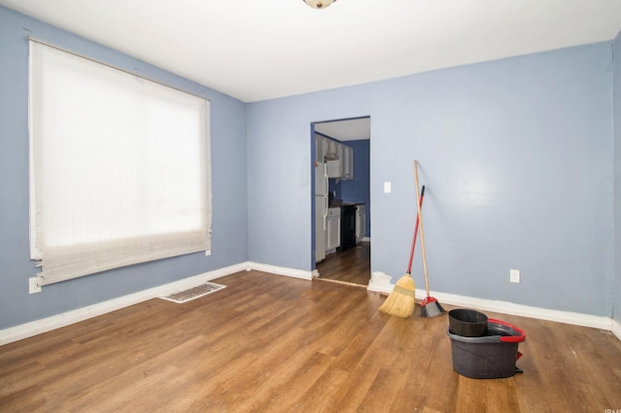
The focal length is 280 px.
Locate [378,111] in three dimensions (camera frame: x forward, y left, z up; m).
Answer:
(3.37, -0.81, 1.13)

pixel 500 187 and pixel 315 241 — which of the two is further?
pixel 315 241

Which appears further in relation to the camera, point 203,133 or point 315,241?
point 315,241

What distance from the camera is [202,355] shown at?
79.1 inches

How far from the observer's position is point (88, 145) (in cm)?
252

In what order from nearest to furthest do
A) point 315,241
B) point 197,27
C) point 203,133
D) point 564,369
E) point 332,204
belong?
point 564,369 < point 197,27 < point 203,133 < point 315,241 < point 332,204

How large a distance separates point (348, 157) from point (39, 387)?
5.89m

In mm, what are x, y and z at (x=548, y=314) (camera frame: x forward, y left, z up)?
(2610, -2174, -988)

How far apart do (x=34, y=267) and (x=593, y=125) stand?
15.8 feet

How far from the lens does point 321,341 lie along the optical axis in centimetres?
220

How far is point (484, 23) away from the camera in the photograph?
222 cm

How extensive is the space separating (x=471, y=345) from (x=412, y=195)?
175 centimetres

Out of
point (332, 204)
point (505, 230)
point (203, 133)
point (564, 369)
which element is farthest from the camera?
point (332, 204)

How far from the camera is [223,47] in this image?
8.66 ft

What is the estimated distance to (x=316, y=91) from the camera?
377 centimetres

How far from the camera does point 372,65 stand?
9.73 ft

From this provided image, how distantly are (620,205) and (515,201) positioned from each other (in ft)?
2.26

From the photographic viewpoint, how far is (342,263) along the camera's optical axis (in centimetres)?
462

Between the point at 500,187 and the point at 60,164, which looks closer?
the point at 60,164

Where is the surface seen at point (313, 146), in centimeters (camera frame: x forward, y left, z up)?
(393, -5, 83)

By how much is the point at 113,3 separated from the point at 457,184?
3315 mm

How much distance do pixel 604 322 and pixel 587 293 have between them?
0.24 meters

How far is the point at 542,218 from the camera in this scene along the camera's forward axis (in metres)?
2.65
